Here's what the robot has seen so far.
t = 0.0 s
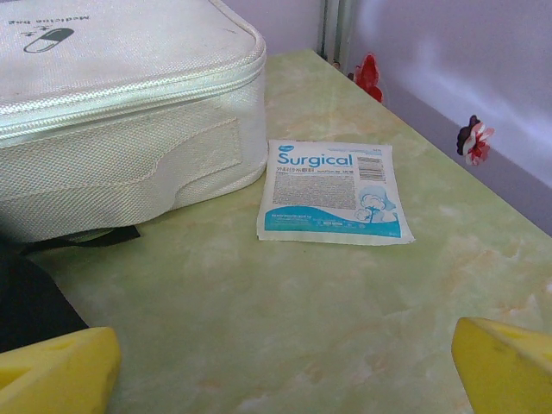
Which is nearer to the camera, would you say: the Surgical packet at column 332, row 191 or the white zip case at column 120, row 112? white zip case
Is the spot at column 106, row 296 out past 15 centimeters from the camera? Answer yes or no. yes
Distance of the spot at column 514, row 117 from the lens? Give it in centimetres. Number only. 27.4
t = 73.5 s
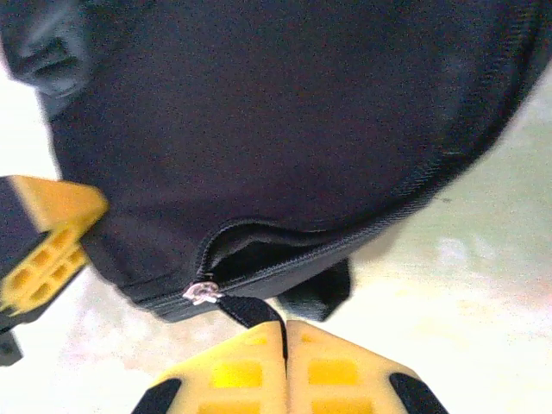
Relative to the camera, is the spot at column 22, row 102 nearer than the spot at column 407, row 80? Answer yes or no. no
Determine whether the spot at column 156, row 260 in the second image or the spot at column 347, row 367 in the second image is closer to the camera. spot at column 347, row 367 in the second image
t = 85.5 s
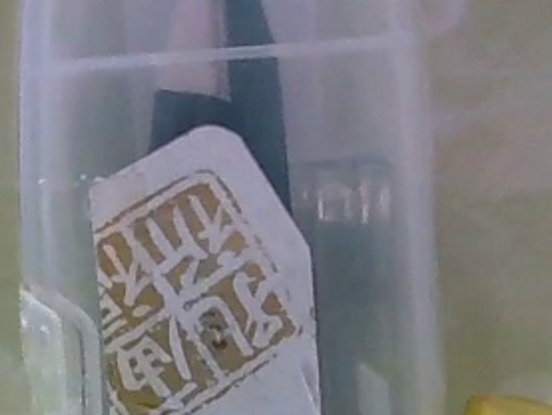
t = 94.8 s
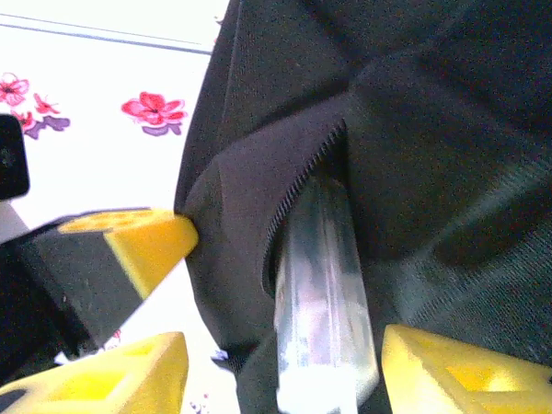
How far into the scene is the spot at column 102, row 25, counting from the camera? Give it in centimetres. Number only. 63.5
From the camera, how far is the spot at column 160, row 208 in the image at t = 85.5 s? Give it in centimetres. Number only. 7.7
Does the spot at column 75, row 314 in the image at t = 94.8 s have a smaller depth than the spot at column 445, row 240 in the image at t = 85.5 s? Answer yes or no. no
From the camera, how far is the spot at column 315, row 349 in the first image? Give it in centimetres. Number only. 16.7
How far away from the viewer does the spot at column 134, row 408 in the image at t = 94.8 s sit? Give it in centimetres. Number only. 6.4
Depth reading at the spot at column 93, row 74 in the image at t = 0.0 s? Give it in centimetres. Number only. 17.9
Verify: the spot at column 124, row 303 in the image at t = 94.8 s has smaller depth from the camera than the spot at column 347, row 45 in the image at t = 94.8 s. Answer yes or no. no
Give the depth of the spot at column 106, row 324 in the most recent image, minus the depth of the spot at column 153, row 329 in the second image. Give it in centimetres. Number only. -6.0
